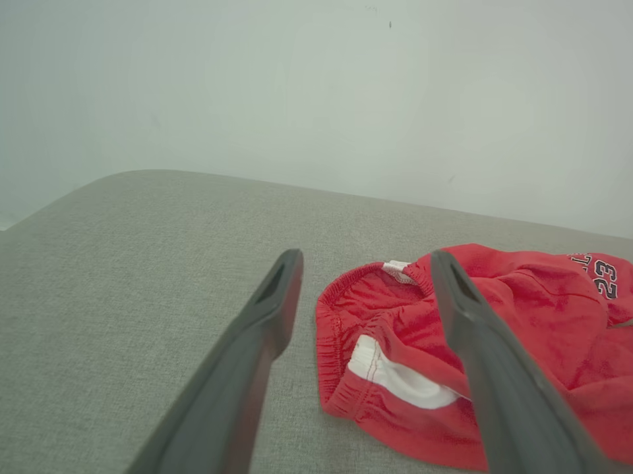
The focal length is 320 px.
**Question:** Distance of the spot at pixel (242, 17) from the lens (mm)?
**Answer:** 526 millimetres.

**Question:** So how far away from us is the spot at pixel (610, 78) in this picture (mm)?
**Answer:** 507 millimetres.

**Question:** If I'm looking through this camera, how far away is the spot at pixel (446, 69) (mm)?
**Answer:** 531 millimetres.

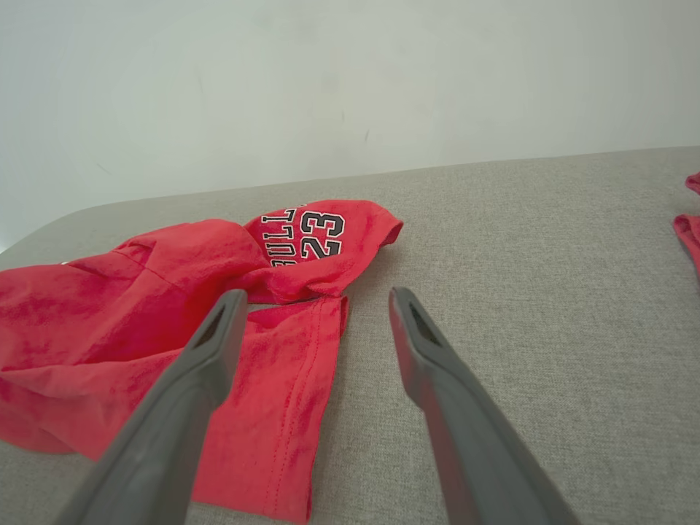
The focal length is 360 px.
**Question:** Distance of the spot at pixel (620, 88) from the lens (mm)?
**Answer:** 484 millimetres.

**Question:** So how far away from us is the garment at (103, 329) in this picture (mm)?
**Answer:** 194 millimetres.

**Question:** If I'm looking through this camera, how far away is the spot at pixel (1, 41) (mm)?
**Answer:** 595 millimetres.

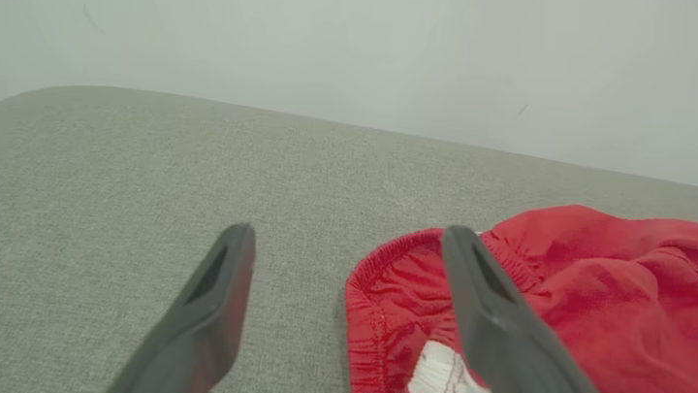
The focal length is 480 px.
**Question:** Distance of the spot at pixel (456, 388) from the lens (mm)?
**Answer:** 173 millimetres.

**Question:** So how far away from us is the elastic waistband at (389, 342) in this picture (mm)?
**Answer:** 209 millimetres.

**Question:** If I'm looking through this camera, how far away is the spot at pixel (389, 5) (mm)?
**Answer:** 577 millimetres.

